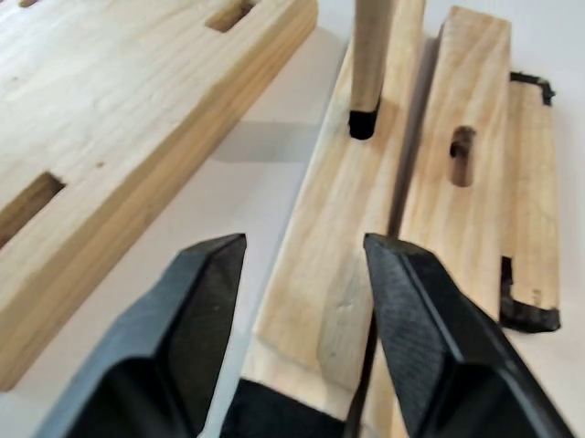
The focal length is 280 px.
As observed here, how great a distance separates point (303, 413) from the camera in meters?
0.09

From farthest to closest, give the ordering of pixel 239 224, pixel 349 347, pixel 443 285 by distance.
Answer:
1. pixel 239 224
2. pixel 349 347
3. pixel 443 285

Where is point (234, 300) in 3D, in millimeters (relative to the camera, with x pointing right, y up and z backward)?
(-20, -22, -88)

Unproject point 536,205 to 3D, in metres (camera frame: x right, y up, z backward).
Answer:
(0.107, 0.012, -0.125)

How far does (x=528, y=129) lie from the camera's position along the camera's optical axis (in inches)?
5.68

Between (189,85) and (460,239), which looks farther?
(189,85)

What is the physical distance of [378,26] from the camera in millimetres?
89

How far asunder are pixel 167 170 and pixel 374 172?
0.295 feet

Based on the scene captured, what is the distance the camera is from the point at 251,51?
0.14 meters

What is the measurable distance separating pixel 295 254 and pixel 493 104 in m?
0.12

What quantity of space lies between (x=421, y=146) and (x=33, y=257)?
0.512 feet

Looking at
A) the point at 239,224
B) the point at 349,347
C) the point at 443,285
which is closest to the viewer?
the point at 443,285

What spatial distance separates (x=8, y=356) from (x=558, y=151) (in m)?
0.25

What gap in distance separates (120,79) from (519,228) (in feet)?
0.63

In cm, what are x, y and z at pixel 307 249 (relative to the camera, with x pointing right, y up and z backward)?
(0.4, -0.7, -10.6)

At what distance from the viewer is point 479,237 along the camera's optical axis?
0.11 meters

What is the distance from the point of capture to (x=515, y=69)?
172 mm

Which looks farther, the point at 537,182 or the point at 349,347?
the point at 537,182

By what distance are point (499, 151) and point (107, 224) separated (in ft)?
0.56

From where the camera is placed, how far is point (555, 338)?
4.16 inches

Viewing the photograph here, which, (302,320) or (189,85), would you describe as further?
(189,85)

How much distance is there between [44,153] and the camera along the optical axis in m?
0.11

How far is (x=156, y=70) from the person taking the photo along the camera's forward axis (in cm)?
13.3
